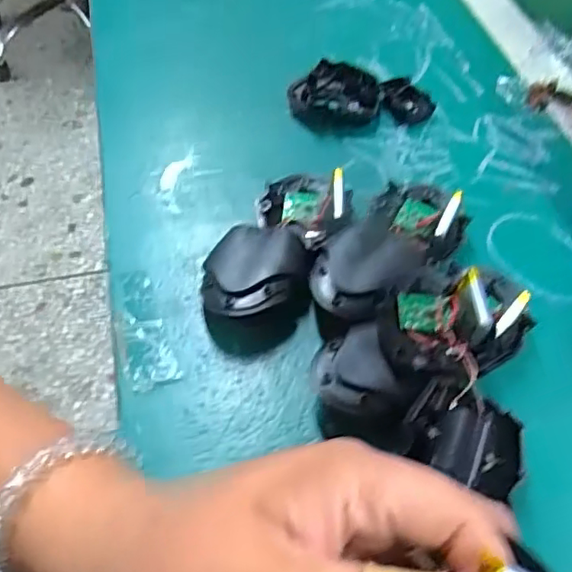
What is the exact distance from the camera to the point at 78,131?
1.508 meters

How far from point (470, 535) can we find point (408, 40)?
1.366ft

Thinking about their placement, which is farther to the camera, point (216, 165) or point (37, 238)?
point (37, 238)

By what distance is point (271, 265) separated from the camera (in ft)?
0.981

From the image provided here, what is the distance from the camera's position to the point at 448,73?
0.441m

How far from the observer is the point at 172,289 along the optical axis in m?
0.326

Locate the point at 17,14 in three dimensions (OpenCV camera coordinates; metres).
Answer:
(-0.803, -0.812, 1.819)

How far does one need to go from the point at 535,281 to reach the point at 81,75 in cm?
159.7

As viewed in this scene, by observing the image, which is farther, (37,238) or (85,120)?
(85,120)

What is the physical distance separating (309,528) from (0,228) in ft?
4.402

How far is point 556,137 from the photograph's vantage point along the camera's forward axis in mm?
401

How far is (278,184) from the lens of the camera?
0.358m

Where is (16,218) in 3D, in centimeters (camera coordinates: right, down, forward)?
(-59.4, -14.9, 133.9)

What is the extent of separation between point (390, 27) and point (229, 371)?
0.330 m

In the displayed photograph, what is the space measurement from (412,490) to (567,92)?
0.360 meters

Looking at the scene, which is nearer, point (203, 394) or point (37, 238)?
point (203, 394)

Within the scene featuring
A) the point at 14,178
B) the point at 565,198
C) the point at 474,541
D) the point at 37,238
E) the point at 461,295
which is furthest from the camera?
the point at 14,178

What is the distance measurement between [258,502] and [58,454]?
0.073 metres

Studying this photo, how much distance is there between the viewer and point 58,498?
7.37 inches

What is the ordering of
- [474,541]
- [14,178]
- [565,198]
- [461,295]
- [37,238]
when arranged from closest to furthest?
[474,541] < [461,295] < [565,198] < [37,238] < [14,178]

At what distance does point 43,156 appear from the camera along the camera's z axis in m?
1.460

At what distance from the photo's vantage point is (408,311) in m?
0.281

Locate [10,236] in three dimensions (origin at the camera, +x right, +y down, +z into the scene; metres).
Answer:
(-0.598, -0.108, 1.318)
